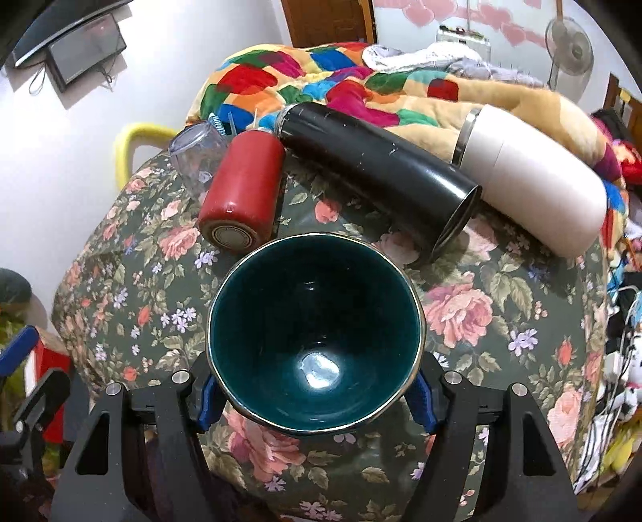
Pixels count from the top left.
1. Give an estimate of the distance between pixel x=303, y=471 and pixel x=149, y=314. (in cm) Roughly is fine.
20 centimeters
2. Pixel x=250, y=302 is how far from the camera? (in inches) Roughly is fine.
4 inches
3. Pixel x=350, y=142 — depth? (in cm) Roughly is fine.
17 centimeters
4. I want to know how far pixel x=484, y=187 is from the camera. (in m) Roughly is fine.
0.15 meters
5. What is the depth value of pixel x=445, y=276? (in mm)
164 millimeters
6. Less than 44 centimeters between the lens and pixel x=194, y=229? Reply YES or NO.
YES
